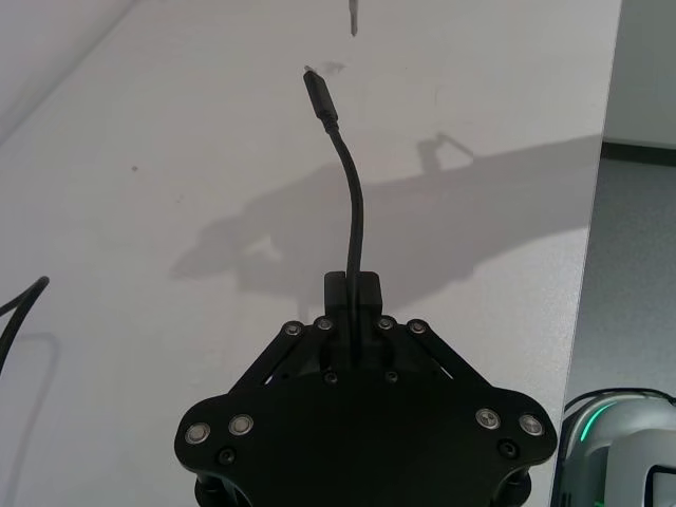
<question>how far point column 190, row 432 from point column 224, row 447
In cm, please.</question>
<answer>1.0 cm</answer>
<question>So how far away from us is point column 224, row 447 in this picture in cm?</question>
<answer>10.0 cm</answer>
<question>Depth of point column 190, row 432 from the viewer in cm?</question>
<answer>10.3 cm</answer>
